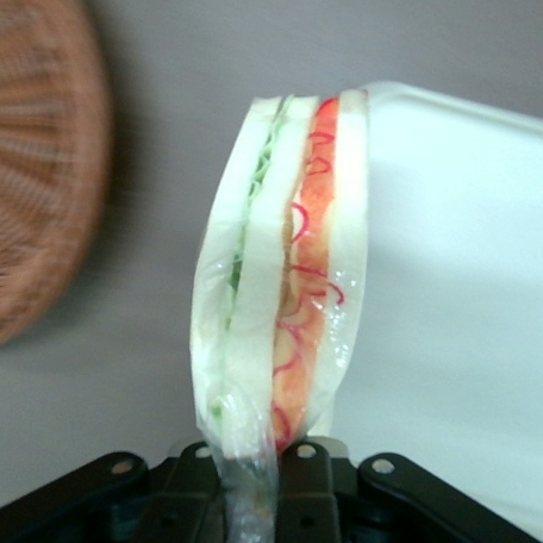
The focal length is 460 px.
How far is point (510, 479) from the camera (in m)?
0.32
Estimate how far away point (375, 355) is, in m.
0.31
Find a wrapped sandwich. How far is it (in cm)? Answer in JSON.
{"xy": [281, 262], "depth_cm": 13.4}
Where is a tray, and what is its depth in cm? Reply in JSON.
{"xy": [515, 309], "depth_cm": 29.4}
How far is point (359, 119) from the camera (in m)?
0.17
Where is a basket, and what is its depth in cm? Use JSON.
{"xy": [2, 168], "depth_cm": 28.8}
